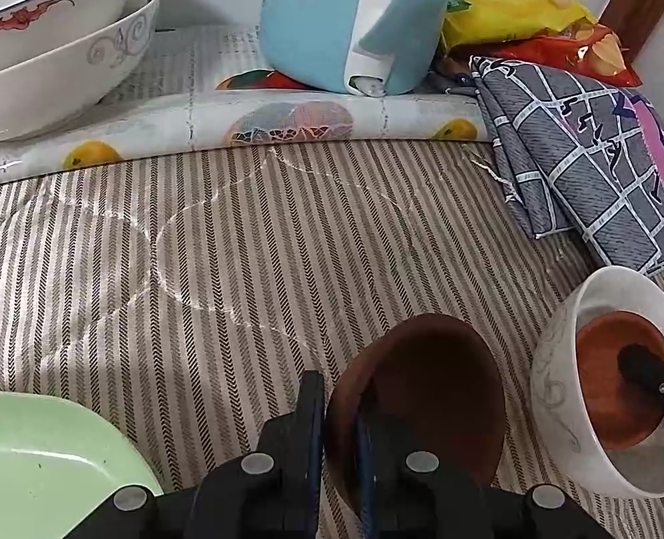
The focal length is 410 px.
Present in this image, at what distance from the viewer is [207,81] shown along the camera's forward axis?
0.280m

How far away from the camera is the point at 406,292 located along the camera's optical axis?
21.7 centimetres

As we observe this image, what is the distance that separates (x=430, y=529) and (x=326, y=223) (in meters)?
0.186

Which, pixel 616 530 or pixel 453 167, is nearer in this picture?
pixel 616 530

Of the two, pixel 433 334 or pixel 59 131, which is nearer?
pixel 433 334

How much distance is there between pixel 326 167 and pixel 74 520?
0.772 ft

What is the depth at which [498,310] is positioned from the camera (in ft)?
0.733

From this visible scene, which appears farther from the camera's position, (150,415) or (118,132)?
(118,132)

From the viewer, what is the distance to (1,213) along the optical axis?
0.618 ft

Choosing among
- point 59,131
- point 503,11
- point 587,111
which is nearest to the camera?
point 59,131

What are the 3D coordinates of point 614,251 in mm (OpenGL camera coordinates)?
(176, 12, -212)

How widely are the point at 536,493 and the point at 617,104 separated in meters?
0.351

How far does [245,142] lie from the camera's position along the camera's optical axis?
0.781 ft

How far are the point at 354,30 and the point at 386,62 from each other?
0.112 feet

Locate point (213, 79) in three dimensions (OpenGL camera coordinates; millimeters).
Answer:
(-91, 147, -283)

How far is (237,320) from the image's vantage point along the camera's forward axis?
191 millimetres

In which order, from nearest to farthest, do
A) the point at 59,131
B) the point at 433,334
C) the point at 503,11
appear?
1. the point at 433,334
2. the point at 59,131
3. the point at 503,11

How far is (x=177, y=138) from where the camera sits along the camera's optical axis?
0.726 feet

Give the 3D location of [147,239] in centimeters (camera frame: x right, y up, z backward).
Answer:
(-9.8, 1.6, -20.3)

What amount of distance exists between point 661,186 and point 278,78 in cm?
35.4

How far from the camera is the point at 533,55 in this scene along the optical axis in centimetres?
32.2

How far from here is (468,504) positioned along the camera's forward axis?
0.198 feet

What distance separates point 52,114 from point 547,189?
323mm
